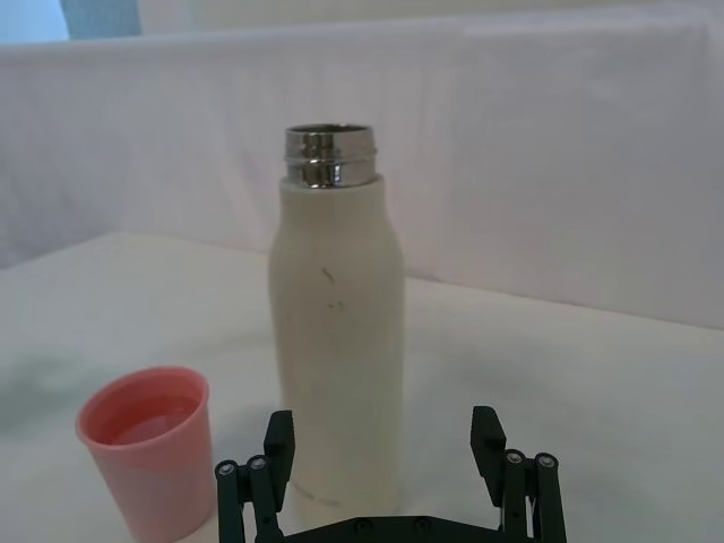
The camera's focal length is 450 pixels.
how far the spot at x=471, y=268 from the spot at x=240, y=410
Answer in centimetres. No need to be exact. Format: JSON
Answer:
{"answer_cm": 32}
How much distance separates the camera from the spot at x=484, y=16, in centimetres? No need to be exact. Format: JSON
Answer:
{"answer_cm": 44}
I'd like the distance from the camera to the spot at x=471, y=268. Answer in centimetres. No need to be exact. Format: JSON
Answer:
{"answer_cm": 54}
The spot at x=359, y=256 is how far from the spot at x=695, y=129, in centimetres? No need to be exact. Format: JSON
Answer:
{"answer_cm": 38}
What's nearer the camera in this picture, the spot at x=410, y=329 or the spot at x=194, y=79? Format: JSON
Answer:
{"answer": "spot at x=410, y=329"}
Is the spot at x=359, y=256 at a shallower depth than the spot at x=695, y=129? Format: JSON
Answer:
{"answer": true}
